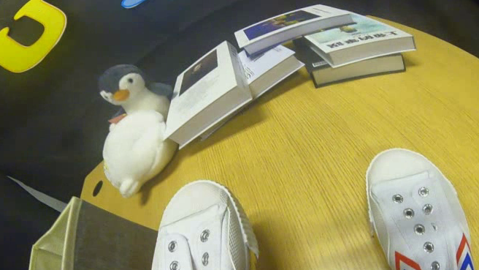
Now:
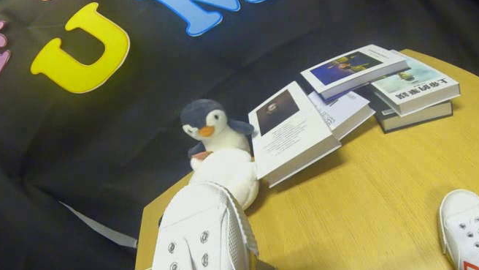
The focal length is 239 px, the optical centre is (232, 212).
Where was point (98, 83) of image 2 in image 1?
[36, 61]
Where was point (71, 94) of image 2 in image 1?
[13, 74]
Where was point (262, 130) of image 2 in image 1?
[181, 90]
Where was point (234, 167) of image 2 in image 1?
[144, 128]
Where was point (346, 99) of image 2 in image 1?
[272, 52]
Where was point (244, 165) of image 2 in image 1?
[153, 125]
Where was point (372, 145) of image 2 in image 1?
[297, 100]
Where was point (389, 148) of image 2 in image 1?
[318, 103]
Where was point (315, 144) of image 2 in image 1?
[219, 97]
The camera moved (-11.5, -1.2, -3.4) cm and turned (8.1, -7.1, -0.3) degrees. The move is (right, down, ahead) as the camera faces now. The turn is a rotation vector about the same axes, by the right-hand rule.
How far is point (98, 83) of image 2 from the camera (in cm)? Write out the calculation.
Same point in image 1: (36, 61)
Lens distortion: too large to triangulate
Depth ≈ 55.1 cm
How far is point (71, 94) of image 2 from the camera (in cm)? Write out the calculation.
Same point in image 1: (13, 74)
Lens distortion: too large to triangulate
Depth ≈ 55.2 cm
